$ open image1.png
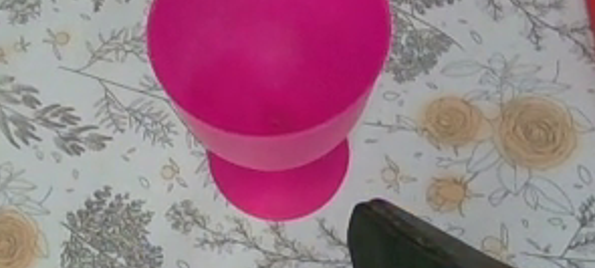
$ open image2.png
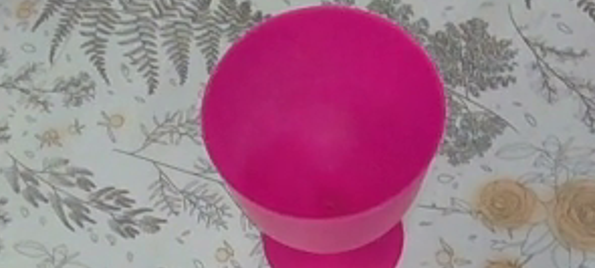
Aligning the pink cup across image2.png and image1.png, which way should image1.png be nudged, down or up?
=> down
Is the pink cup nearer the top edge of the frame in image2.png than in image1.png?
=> no
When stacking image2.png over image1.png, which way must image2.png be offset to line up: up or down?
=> up
